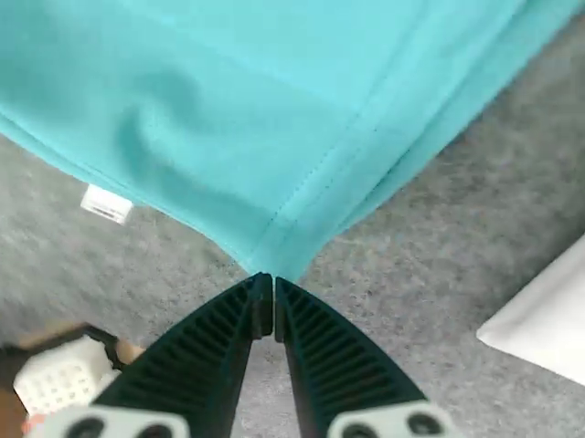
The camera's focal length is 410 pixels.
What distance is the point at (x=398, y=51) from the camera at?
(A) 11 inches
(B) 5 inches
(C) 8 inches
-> (B)
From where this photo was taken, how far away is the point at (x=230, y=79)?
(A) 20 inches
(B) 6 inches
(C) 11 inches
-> (B)
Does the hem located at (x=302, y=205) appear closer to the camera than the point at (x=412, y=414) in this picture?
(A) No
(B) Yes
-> (A)
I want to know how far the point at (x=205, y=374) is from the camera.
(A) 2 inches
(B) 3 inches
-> (B)
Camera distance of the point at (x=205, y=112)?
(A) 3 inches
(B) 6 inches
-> (B)
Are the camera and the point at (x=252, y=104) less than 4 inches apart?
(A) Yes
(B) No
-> (B)
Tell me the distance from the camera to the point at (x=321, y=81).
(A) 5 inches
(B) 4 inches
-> (A)
